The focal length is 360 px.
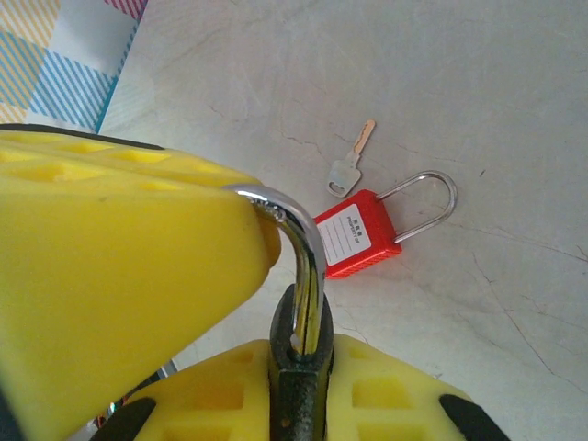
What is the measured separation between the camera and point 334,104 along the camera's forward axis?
24.9 cm

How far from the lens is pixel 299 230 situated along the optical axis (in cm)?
6.0

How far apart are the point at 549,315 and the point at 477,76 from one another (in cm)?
12.4

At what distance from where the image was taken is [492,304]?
17.4 cm

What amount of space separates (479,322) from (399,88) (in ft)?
0.459

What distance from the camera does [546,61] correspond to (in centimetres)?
17.2

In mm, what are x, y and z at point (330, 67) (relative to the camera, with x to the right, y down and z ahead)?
(29, -110, 256)

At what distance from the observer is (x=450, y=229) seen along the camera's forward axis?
0.624 feet

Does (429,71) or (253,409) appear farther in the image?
(429,71)

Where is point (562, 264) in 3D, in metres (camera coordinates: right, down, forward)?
(0.121, 0.019, 0.158)

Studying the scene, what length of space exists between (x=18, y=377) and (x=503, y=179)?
7.74 inches

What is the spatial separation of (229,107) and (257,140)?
0.180 ft

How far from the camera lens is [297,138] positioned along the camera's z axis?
26.8 cm

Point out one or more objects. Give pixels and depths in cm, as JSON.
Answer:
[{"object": "dark padlock", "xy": [301, 367], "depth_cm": 6.8}]

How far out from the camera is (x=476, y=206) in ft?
0.603

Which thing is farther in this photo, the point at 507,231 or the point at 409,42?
the point at 409,42

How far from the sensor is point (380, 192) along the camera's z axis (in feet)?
0.719

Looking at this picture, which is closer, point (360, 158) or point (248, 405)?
point (248, 405)
